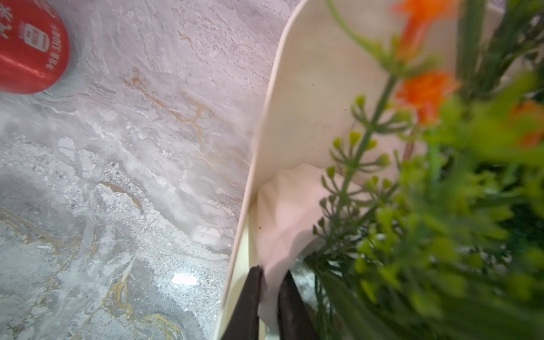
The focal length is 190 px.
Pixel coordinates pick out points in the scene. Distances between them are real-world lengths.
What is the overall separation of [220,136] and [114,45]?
9.9 cm

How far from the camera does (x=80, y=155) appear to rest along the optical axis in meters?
0.147

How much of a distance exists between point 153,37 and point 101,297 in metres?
0.202

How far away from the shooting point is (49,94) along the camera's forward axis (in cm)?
14.1

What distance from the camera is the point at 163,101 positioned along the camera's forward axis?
0.151 meters

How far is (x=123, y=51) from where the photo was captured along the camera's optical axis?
0.473 feet

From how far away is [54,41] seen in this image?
12.2 centimetres

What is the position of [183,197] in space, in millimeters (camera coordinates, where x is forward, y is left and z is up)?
(159, 72, -24)

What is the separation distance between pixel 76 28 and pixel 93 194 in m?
0.116

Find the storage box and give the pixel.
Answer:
(265, 123)

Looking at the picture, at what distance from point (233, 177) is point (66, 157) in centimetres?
12.7

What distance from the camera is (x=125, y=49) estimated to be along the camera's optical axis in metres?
0.144

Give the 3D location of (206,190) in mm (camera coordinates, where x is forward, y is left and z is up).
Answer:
(161, 54, -19)

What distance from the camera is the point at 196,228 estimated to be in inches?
6.41

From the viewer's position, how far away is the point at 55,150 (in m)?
0.145
